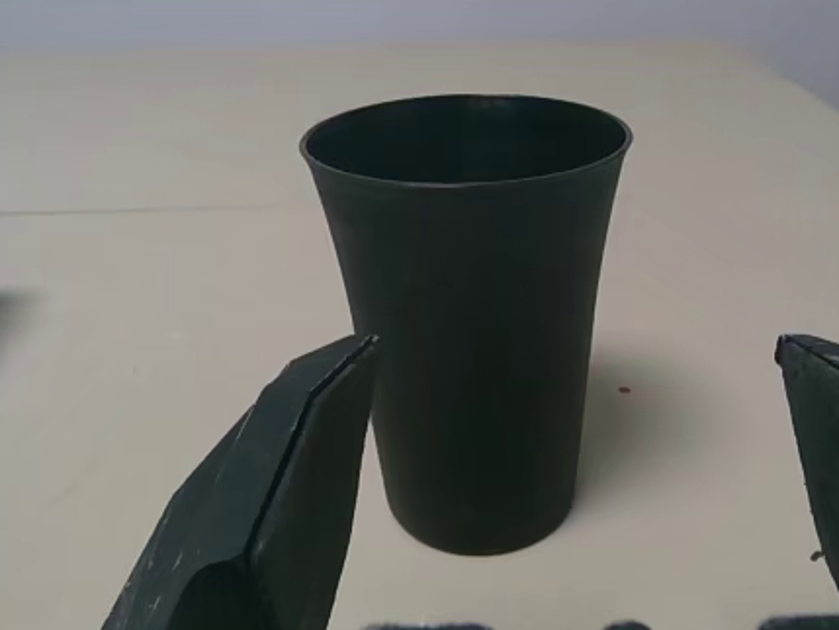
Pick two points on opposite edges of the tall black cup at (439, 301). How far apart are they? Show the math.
Actual span ≈ 13.4 cm
Edges: (404, 526), (473, 95)
Span in pixels = √((473 − 404)² + (526 − 95)²) = 436 px
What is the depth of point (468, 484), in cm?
21.7
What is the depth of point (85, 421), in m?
0.290
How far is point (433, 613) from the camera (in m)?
0.209
